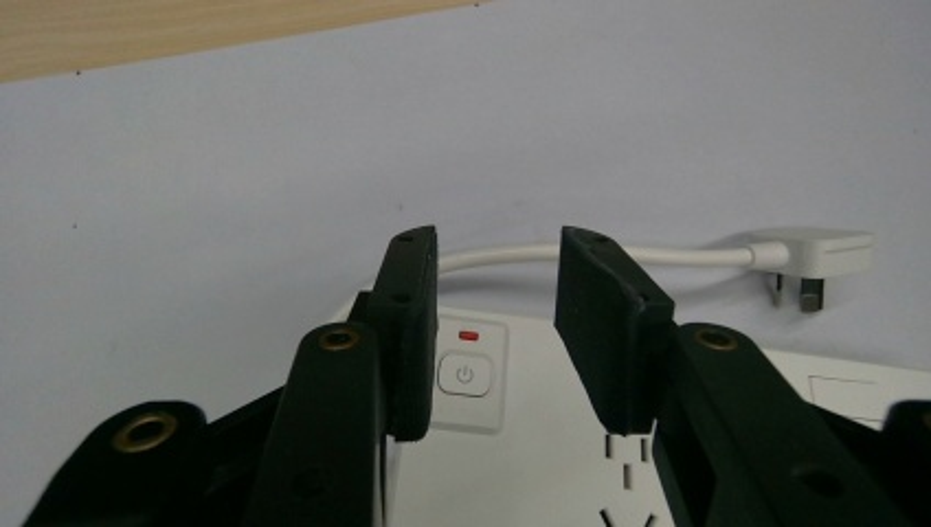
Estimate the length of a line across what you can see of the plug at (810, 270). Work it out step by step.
Real size ≈ 4.4 cm
Opposite edges: (758, 270), (868, 270)
Size in pixels = 868 - 758 = 110 px
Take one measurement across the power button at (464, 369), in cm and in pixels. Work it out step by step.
Real size ≈ 1.3 cm
Opposite edges: (462, 393), (467, 354)
Size in pixels = √((467 - 462)² + (393 - 354)²) = 39 px
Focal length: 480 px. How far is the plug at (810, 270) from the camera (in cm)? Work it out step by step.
Distance from the camera = focal length × real size / size in pixels = 480 × 4.4 / 110 = 19.2 cm
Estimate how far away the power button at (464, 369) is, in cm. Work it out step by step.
Distance from the camera = focal length × real size / size in pixels = 480 × 1.3 / 39 = 16.0 cm
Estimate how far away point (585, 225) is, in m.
0.221
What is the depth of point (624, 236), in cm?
22.1
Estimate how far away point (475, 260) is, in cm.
18.9
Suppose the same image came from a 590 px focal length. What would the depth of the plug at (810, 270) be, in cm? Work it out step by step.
Distance from the camera = focal length × real size / size in pixels = 590 × 4.4 / 110 = 23.6 cm
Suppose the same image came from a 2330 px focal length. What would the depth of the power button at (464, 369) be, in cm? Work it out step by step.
Distance from the camera = focal length × real size / size in pixels = 2330 × 1.3 / 39 = 77.7 cm
